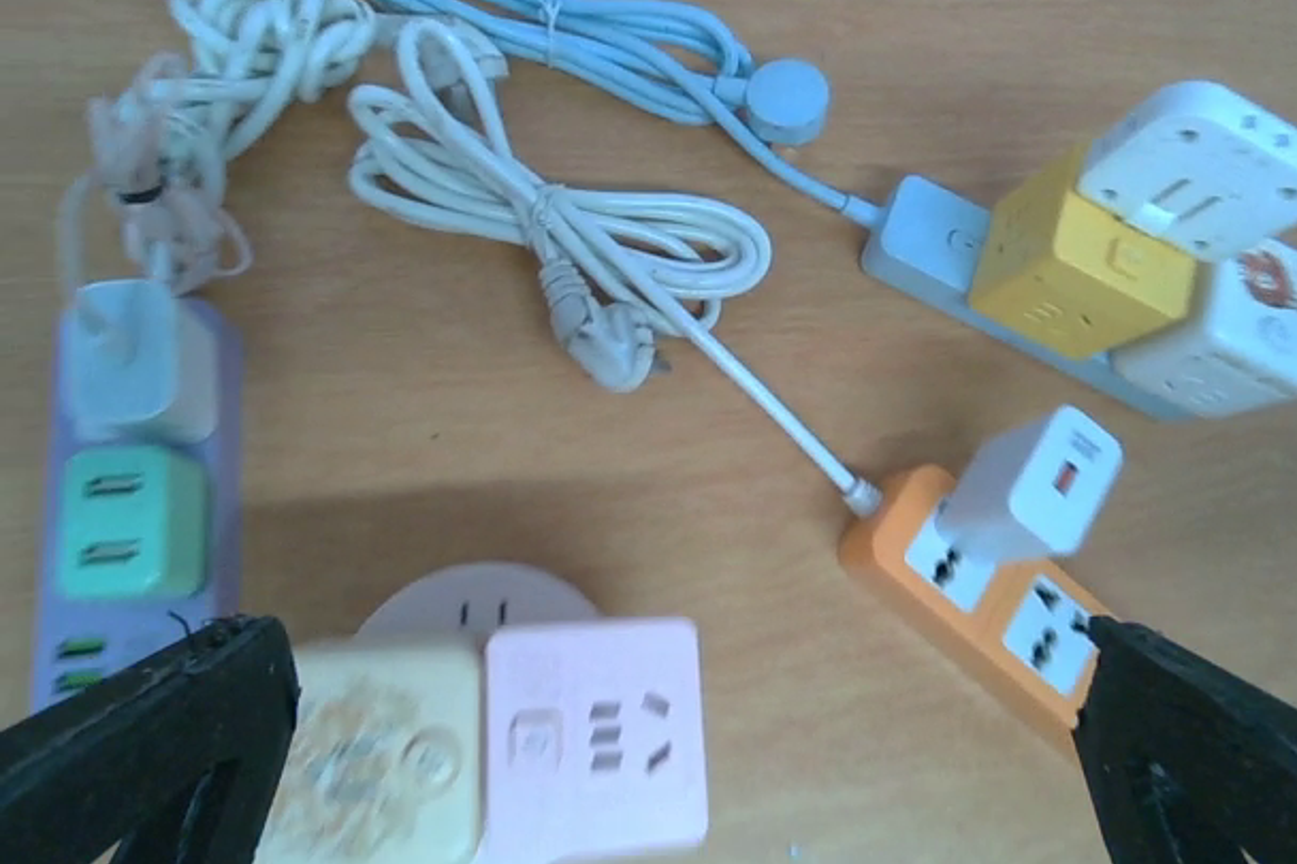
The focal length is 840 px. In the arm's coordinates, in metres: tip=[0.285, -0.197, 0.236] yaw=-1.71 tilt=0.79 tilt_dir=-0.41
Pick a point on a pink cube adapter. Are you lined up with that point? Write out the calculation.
Pink cube adapter: at (600, 730)
Spot straight below the gripper: (550, 646)
Offset right in the picture ≈ 0.015 m
Offset up in the picture ≈ -0.022 m
Picture right, in the arm's axes = (cos(yaw), sin(yaw)) = (cos(-1.71), sin(-1.71)) = (-0.139, -0.990)
Picture up, in the arm's axes = (-sin(yaw), cos(yaw)) = (0.990, -0.139)
Move = offset right * picture right + offset up * picture up = 0.015 * (-0.139, -0.990) + (-0.022) * (0.990, -0.139) = (-0.024, -0.012) m
Goal = tip + move = (0.285, -0.197) + (-0.024, -0.012) = (0.261, -0.209) m
Distance to move = sqrt((-0.024)^2 + (-0.012)^2) = 0.027 m
Lined up (within 0.02 m)? 0.027 >= 0.02, so no
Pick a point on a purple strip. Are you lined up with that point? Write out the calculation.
Purple strip: at (141, 628)
Spot straight below the gripper: (550, 646)
Offset right in the picture ≈ -0.119 m
Offset up in the picture ≈ 0.002 m
Picture right, in the arm's axes = (cos(yaw), sin(yaw)) = (cos(-1.71), sin(-1.71)) = (-0.139, -0.990)
Picture up, in the arm's axes = (-sin(yaw), cos(yaw)) = (0.990, -0.139)
Move = offset right * picture right + offset up * picture up = -0.119 * (-0.139, -0.990) + 0.002 * (0.990, -0.139) = (0.019, 0.118) m
Goal = tip + move = (0.285, -0.197) + (0.019, 0.118) = (0.304, -0.079) m
Distance to move = sqrt(0.019^2 + 0.118^2) = 0.120 m
Lined up (within 0.02 m)? 0.120 >= 0.02, so no
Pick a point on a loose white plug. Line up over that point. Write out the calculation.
Loose white plug: at (621, 353)
Spot straight below the gripper: (550, 646)
Offset right in the picture ≈ 0.028 m
Offset up in the picture ≈ 0.105 m
Picture right, in the arm's axes = (cos(yaw), sin(yaw)) = (cos(-1.71), sin(-1.71)) = (-0.139, -0.990)
Picture up, in the arm's axes = (-sin(yaw), cos(yaw)) = (0.990, -0.139)
Move = offset right * picture right + offset up * picture up = 0.028 * (-0.139, -0.990) + 0.105 * (0.990, -0.139) = (0.100, -0.042) m
Goal = tip + move = (0.285, -0.197) + (0.100, -0.042) = (0.385, -0.239) m
Distance to move = sqrt(0.100^2 + (-0.042)^2) = 0.108 m
Lined up to begin with (within 0.02 m)? 0.108 >= 0.02, so no
